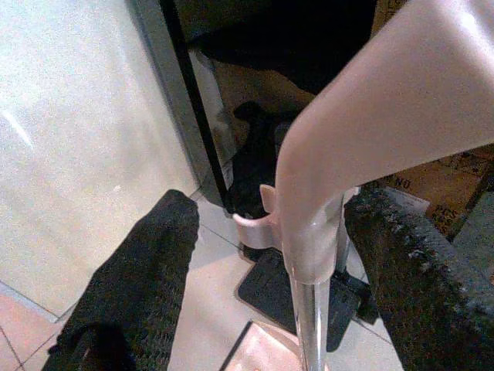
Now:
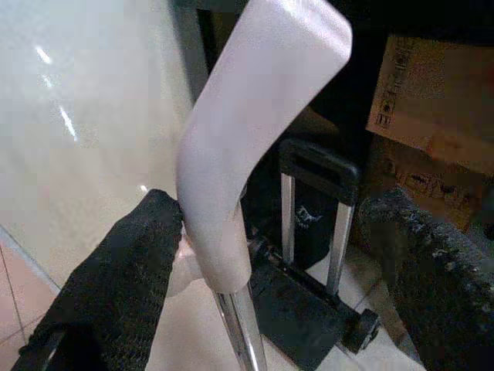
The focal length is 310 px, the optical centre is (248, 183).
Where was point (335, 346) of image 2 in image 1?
[352, 321]
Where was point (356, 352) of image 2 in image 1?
[373, 323]
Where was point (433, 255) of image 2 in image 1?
on the gripper
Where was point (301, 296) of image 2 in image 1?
hidden
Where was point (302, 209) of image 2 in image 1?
hidden
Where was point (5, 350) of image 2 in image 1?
out of view
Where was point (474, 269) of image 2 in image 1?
on the gripper
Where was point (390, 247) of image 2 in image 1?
on the gripper
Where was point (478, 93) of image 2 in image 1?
hidden
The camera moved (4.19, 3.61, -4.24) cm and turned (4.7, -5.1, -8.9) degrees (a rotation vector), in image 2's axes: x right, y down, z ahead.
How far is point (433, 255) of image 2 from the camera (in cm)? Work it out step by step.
Match in image 1: it moves with the camera, so can't triangulate
Estimated depth ≈ 6.8 cm
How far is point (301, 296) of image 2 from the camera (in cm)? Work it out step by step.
Match in image 1: hidden, so can't triangulate
Estimated depth ≈ 74.0 cm
